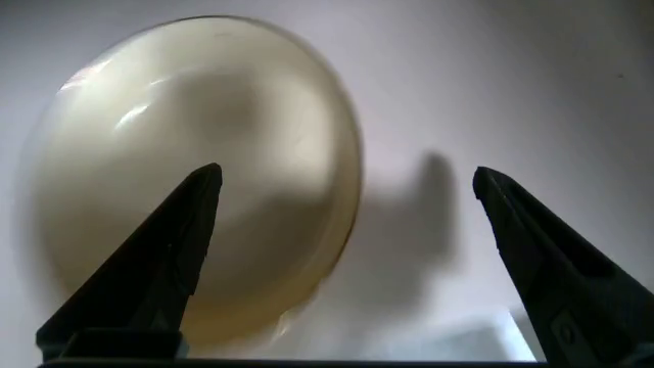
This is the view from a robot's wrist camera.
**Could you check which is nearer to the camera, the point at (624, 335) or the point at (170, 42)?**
point at (624, 335)

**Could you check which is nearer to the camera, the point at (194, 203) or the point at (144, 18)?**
point at (194, 203)

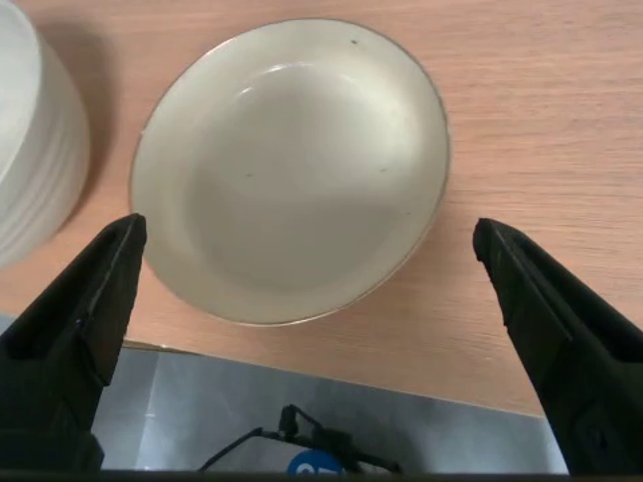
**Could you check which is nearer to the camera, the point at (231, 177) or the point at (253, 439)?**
point at (231, 177)

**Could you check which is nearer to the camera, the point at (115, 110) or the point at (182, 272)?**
point at (182, 272)

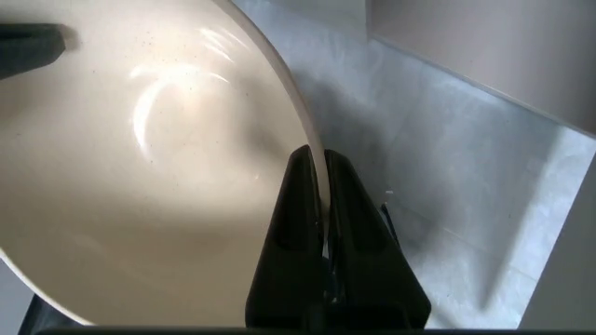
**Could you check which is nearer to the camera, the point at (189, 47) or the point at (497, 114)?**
point at (189, 47)

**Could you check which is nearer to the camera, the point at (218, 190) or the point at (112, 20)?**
point at (112, 20)

